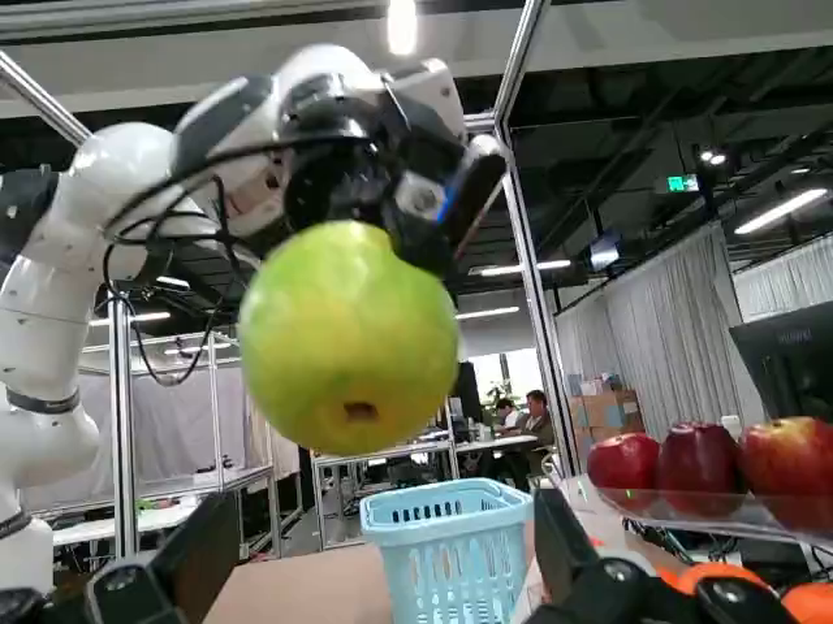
camera-to-blue basket seen at 449,538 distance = 60.0 cm
the apple seen at 348,328 width, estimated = 10.5 cm
camera range to the apple seen at 348,328 = 20.4 cm
